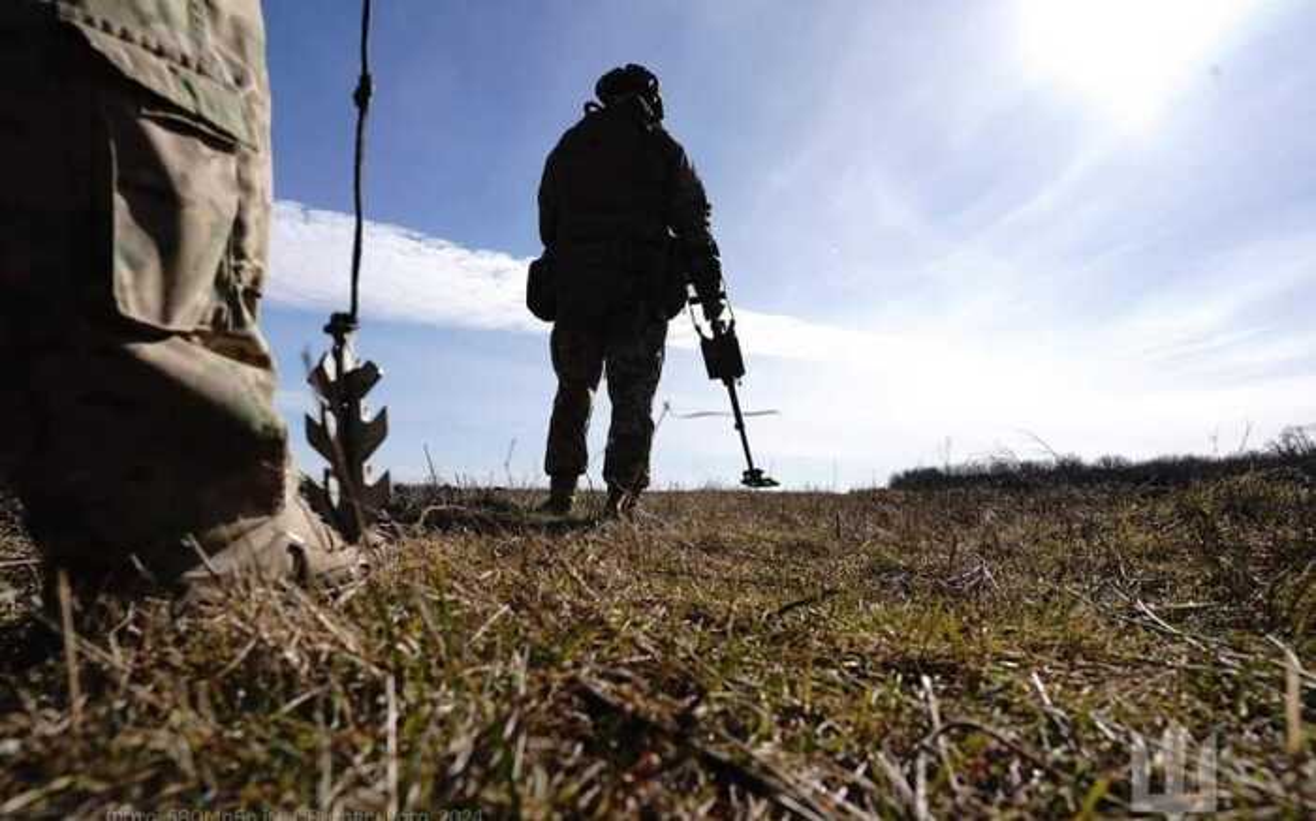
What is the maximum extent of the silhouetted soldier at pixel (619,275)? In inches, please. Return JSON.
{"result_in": 73.8}

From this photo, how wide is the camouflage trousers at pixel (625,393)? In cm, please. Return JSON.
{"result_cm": 40.2}

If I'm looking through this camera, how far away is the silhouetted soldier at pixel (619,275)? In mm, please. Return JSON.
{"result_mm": 3671}

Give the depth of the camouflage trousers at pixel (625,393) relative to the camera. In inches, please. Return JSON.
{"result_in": 144.8}

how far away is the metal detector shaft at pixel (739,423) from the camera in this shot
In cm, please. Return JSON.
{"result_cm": 427.0}

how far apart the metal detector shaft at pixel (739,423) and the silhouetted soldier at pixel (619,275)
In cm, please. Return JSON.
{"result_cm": 103.2}

